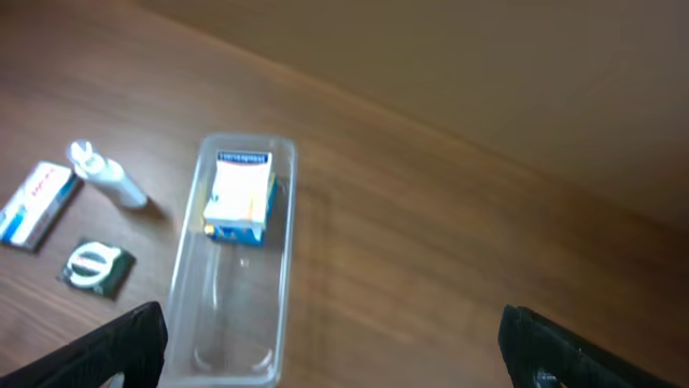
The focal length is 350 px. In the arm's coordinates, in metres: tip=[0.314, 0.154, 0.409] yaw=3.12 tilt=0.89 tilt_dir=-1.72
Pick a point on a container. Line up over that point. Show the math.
Container: at (226, 316)
Spot straight below the gripper: (291, 353)
Offset right in the image ≈ -0.092 m
Offset up in the image ≈ 0.045 m
Image right, in the arm's axes = (cos(yaw), sin(yaw)) = (cos(3.12), sin(3.12)) = (-1.000, 0.022)
Image up, in the arm's axes = (-sin(yaw), cos(yaw)) = (-0.022, -1.000)
Move = offset right × image right + offset up × image up = -0.092 × (-1.000, 0.022) + 0.045 × (-0.022, -1.000) = (0.091, -0.047) m
New position = tip + move = (0.314, 0.154) + (0.091, -0.047) = (0.405, 0.107) m
Distance to move = √(0.091² + (-0.047)²) = 0.102 m
Lined up before the move (within 0.02 m)? 0.102 ≥ 0.02, so no
